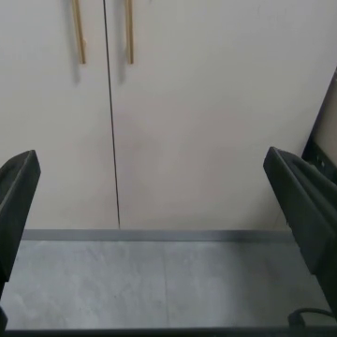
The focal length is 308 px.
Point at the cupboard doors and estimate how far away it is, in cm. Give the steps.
Pixel: (207, 93)
Edges: (113, 114), (316, 114)
Size in the image = 316 − 113 = 203 px
Real size ≈ 37.1 cm
Depth = focal length × real size / size in the image = 308 × 37.1 / 203 = 56.3 cm
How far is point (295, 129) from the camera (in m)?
0.571
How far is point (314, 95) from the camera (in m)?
0.529
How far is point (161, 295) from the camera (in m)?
0.749
